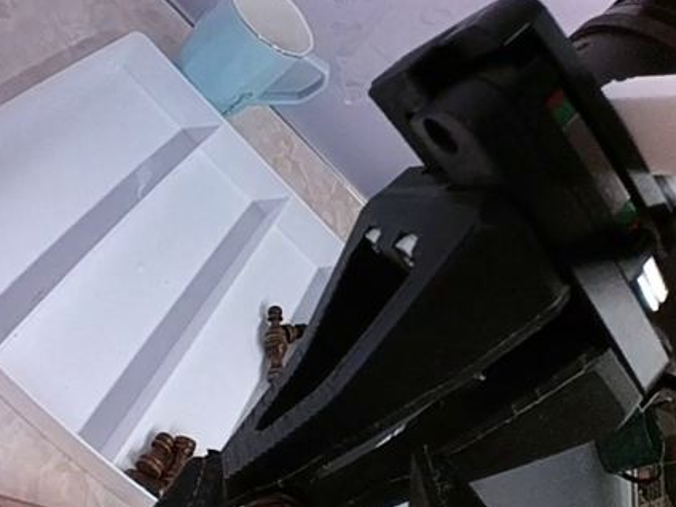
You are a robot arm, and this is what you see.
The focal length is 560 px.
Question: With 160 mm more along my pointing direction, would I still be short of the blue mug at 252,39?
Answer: yes

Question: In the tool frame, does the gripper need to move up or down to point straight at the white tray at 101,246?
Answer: For pointing at the white tray at 101,246, the required vertical shift in the gripper's frame is down.

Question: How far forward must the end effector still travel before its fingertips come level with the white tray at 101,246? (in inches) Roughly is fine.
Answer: 9 in forward.

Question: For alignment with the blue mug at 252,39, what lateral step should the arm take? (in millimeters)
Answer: 40 mm to the left to line up with the blue mug at 252,39.

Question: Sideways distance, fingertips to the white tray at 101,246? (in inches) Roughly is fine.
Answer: Should be 5 in to the left.

